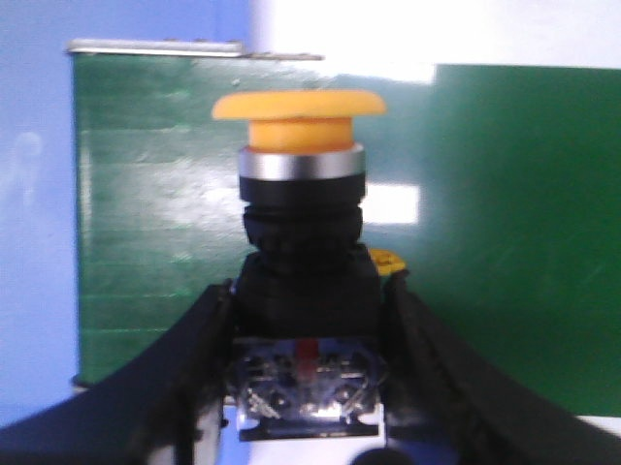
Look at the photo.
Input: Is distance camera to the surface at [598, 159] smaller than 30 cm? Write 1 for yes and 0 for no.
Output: 1
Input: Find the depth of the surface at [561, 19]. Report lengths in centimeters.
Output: around 21.0 cm
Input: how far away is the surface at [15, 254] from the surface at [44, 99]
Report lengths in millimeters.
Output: around 77 mm
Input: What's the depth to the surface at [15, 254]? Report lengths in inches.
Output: around 9.3 in
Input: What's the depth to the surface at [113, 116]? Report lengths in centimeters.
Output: around 21.1 cm
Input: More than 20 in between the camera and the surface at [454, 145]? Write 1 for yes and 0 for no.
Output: 0
